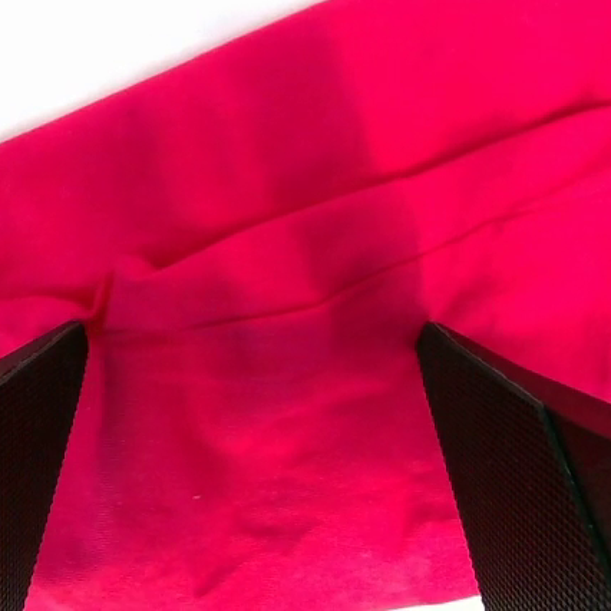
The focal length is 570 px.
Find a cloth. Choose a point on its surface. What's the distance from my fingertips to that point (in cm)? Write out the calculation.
Where the fingertips would meet: pixel (251, 339), depth ≈ 14.9 cm
Cloth: pixel (471, 144), depth ≈ 13.1 cm
Ahead = object depth − fingertip depth = 13.1 − 14.9 = -1.8 cm
Right of the fingertips ≈ 5.2 cm
Down from the fingertips ≈ -4.8 cm
Distance = √(ahead² + right² + down²) = √((-1.8)² + 5.2² + (-4.8)²) = 7.3 cm
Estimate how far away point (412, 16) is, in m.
0.13
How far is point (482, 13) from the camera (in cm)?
12.4
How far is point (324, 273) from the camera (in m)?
0.14
